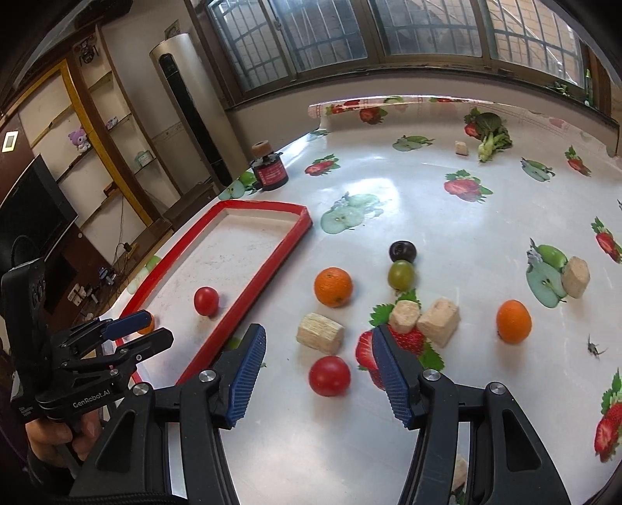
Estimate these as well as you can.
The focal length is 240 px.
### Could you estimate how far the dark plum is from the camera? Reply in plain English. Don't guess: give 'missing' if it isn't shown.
Depth: 0.214 metres.

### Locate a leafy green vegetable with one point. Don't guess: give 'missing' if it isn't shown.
(492, 134)

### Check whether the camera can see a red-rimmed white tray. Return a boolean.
True

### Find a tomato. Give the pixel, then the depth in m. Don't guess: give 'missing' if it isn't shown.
(206, 300), 0.247 metres

